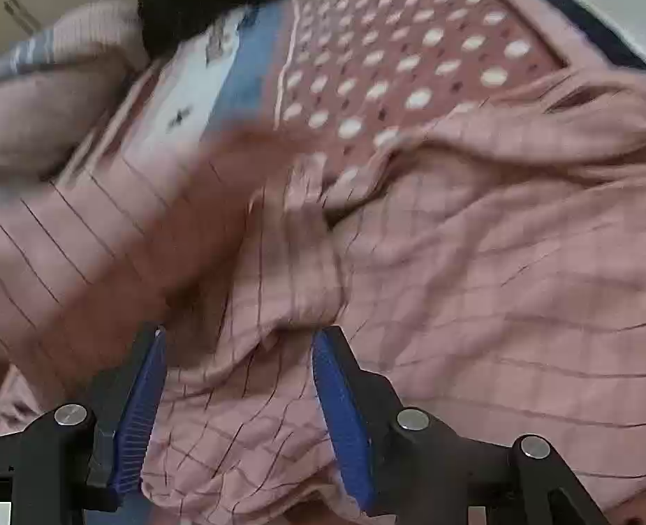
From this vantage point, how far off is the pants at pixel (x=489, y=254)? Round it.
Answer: Looks like 7 in.
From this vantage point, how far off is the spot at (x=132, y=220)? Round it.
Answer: Looks like 7 in.
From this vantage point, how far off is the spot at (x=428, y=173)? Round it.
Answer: Looks like 8 in.
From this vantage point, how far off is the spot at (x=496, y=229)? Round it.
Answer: Looks like 7 in.
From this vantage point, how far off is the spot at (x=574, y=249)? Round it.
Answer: Looks like 6 in.
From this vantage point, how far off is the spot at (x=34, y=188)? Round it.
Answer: Looks like 31 in.
